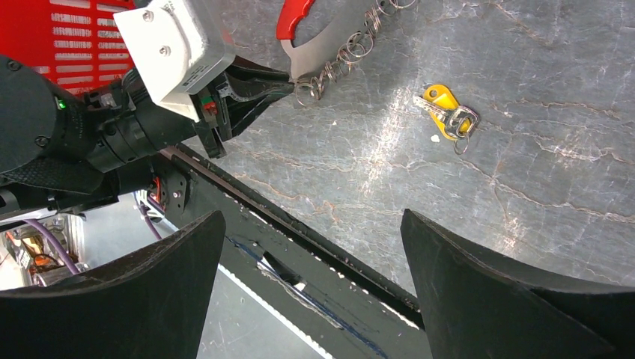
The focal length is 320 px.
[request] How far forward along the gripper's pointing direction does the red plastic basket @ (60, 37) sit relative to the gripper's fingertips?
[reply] 29.3 cm
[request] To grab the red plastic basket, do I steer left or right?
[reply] left
